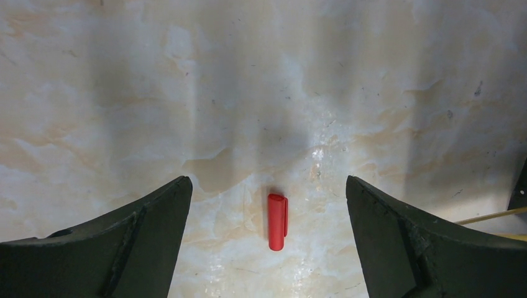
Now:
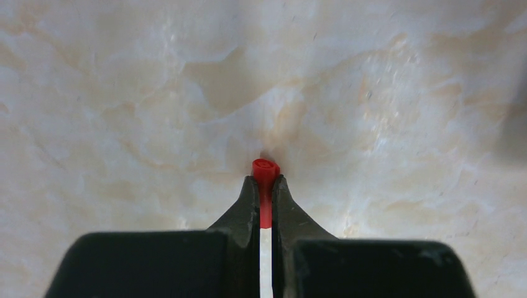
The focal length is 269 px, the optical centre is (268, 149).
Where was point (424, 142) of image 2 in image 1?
hidden
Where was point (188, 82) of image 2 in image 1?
[187, 174]
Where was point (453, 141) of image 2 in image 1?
hidden
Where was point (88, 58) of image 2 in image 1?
[103, 160]
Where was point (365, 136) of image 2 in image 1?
[318, 202]
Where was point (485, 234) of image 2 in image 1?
hidden
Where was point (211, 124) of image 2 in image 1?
[203, 203]
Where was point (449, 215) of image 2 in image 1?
hidden
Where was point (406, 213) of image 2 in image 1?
[353, 255]
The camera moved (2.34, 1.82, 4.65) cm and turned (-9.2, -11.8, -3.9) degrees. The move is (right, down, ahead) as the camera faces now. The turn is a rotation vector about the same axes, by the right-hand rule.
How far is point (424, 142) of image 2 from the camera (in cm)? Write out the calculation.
Same point in image 1: hidden, so can't triangulate
Depth ≈ 14.0 cm
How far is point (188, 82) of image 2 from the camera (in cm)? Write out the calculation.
Same point in image 1: (187, 174)
Lens distortion: small
With the camera's turn undone = (187, 174) rotated by (9.2, 11.8, 3.9) degrees = (245, 127)
Shift in x = 245 − 188 = 57 px
Pixels from centre = 245 − 268 = -23 px
Depth = (focal length × move right − pixels from centre × move ahead) / shift = (269 × 2.34 − (-23) × 4.65) / 57 = (629.46 − (-106.95)) / 57 = 736.41 / 57 = 12.9 cm
